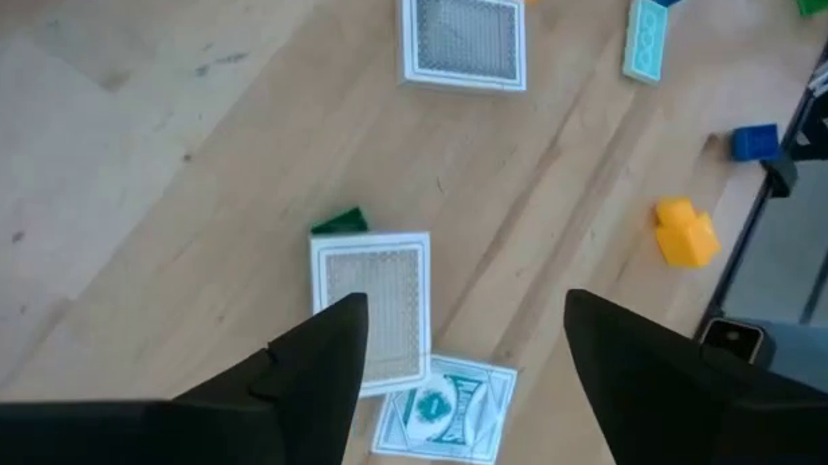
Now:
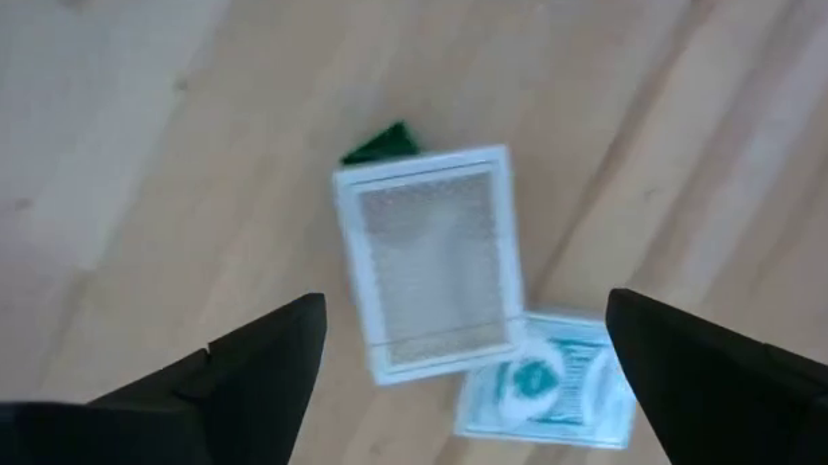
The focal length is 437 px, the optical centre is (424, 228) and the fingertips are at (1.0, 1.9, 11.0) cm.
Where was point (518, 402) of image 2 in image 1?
[420, 425]
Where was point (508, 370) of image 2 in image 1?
[415, 398]
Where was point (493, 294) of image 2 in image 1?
[412, 336]
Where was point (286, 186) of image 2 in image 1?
[258, 248]
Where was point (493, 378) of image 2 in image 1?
[404, 404]
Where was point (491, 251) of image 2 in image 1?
[413, 305]
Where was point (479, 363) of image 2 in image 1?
[398, 388]
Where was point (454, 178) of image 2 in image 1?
[393, 251]
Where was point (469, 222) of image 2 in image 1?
[400, 283]
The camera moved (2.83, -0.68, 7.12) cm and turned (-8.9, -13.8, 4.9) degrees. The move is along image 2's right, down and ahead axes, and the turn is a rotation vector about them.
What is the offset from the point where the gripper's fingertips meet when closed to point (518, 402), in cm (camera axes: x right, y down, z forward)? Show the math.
Match in image 1: (420, 425)
Lens distortion: small
Without the rotation = (420, 425) rotated by (8.9, 13.8, -4.9) degrees = (538, 348)
Disparity in y = 348 − 402 = -54 px
Pixels from centre = 348 − 228 = 120 px
Depth = (focal length × move down − pixels from centre × move ahead) ÷ disparity = (437 × (-0.68) − 120 × 7.12) ÷ (-54) = (-297.16 − 854.4) ÷ (-54) = -1151.56 ÷ (-54) = 21.3 cm
Right of the camera = (x − centre x) × depth ÷ focal length = (518 − 424) × 21.3 ÷ 437 = 4.6 cm
Down from the camera = (y − centre y) × depth ÷ focal length = (402 − 228) × 21.3 ÷ 437 = 8.5 cm
From the fingertips = (right, down, depth) − fingertips = (4.6, 8.5, 21.3) − (1.0, 1.9, 11.0) = (3.6, 6.6, 10.3) cm
Between the fingers? no
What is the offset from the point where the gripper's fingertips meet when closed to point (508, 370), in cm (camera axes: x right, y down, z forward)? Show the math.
Match in image 1: (415, 398)
Lens distortion: small
Without the rotation = (415, 398) rotated by (8.9, 13.8, -4.9) degrees = (531, 323)
Disparity in y = 323 − 370 = -47 px
Pixels from centre = 323 − 228 = 95 px
Depth = (focal length × move down − pixels from centre × move ahead) ÷ disparity = (437 × (-0.68) − 95 × 7.12) ÷ (-47) = (-297.16 − 676.4) ÷ (-47) = -973.56 ÷ (-47) = 20.7 cm
Right of the camera = (x − centre x) × depth ÷ focal length = (508 − 424) × 20.7 ÷ 437 = 4.0 cm
Down from the camera = (y − centre y) × depth ÷ focal length = (370 − 228) × 20.7 ÷ 437 = 6.7 cm
From the fingertips = (right, down, depth) − fingertips = (4.0, 6.7, 20.7) − (1.0, 1.9, 11.0) = (3.0, 4.8, 9.7) cm
Between the fingers? no
